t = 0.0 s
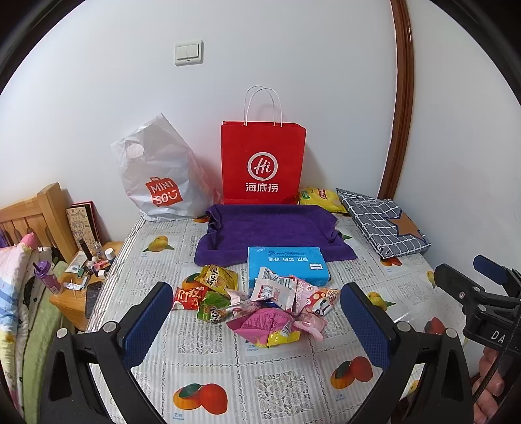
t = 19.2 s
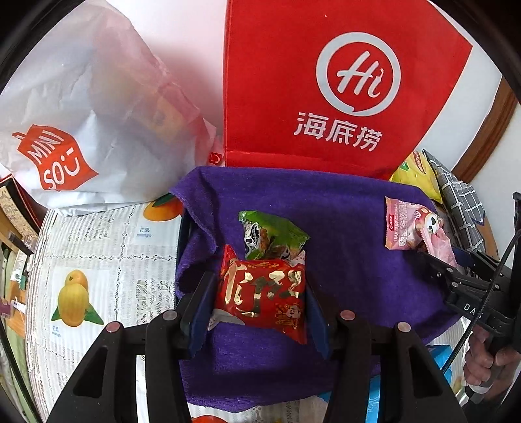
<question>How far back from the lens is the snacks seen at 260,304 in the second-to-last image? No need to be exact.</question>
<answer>31 centimetres</answer>
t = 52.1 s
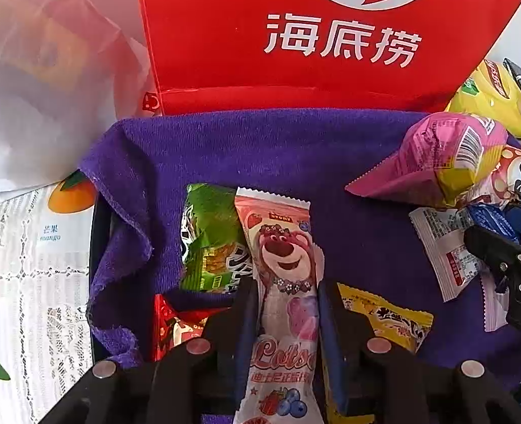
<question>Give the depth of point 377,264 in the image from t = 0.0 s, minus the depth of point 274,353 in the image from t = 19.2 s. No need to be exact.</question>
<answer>31 centimetres</answer>
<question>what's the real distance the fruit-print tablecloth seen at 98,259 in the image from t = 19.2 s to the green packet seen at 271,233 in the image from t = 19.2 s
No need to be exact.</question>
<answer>19 centimetres</answer>
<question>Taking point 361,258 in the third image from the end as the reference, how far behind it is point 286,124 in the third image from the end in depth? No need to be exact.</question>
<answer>9 centimetres</answer>
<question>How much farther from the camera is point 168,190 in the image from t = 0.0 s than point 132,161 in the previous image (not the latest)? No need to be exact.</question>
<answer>37 centimetres</answer>
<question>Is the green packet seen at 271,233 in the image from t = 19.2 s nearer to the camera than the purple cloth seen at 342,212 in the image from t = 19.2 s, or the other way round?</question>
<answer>The green packet</answer>
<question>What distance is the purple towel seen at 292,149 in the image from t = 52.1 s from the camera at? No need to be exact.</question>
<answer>21 centimetres</answer>
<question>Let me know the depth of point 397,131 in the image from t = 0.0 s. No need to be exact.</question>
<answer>59 centimetres</answer>
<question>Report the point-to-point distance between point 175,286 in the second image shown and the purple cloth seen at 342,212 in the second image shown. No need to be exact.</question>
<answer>20 centimetres</answer>
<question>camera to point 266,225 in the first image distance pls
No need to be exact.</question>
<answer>57 centimetres</answer>
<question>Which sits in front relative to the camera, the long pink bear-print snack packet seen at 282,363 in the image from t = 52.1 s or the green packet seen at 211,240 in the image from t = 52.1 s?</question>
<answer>The long pink bear-print snack packet</answer>
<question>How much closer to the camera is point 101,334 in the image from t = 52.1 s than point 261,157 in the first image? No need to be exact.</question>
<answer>40 centimetres</answer>
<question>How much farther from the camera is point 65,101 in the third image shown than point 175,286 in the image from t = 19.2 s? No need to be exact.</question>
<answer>2 centimetres</answer>
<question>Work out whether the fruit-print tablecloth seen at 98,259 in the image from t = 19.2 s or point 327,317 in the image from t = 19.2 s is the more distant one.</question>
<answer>The fruit-print tablecloth seen at 98,259 in the image from t = 19.2 s</answer>
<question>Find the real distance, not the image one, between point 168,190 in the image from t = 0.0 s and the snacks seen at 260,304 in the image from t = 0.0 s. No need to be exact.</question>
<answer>39 centimetres</answer>
